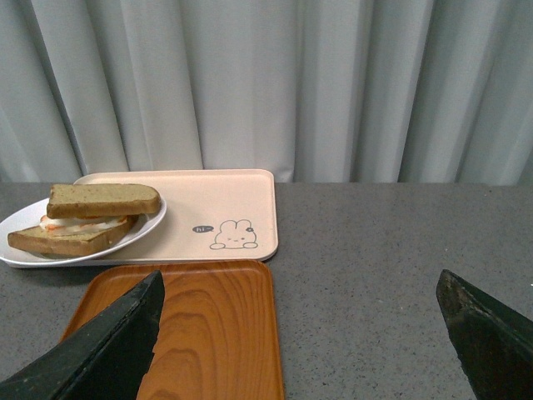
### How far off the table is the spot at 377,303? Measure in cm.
0.0 centimetres

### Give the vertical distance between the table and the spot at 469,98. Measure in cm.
15.4 centimetres

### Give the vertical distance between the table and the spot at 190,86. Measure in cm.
17.8 centimetres

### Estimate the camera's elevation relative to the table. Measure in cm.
30.6 centimetres

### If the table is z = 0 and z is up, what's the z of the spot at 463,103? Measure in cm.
14.6 centimetres

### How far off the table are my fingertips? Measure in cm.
23.4 centimetres

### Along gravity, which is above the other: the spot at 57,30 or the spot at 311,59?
The spot at 57,30

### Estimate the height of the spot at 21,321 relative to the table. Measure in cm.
0.0 centimetres

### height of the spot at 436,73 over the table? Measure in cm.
19.0 centimetres

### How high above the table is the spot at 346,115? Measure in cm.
12.5 centimetres

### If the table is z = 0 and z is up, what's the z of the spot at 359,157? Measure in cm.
3.2 centimetres

